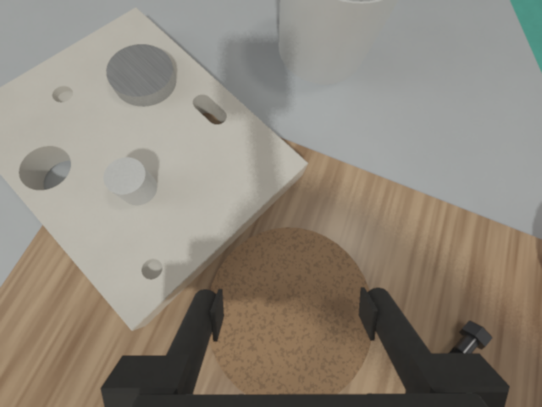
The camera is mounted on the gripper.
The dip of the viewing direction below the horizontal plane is 73 degrees.
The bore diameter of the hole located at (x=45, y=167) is 1.1 in.
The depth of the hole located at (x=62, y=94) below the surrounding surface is 0.2 in.
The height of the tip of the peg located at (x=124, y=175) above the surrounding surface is 0.7 in.
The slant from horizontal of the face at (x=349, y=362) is 0 degrees.
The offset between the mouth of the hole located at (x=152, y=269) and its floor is 0.3 in.
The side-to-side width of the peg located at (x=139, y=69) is 1.5 in.
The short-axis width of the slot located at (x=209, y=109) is 0.5 in.
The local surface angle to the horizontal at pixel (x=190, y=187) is 0 degrees.
